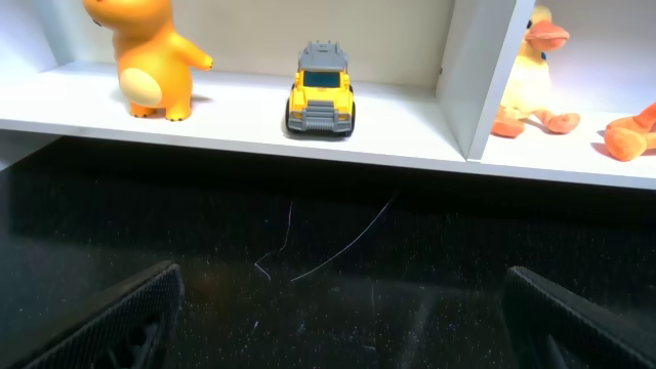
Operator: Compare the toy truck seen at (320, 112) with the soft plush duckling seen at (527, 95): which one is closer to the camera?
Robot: The toy truck.
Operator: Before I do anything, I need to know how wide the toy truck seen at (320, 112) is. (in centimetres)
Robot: 5.3 centimeters.
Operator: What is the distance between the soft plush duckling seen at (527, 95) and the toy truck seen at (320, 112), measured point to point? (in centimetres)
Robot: 21.5 centimeters.
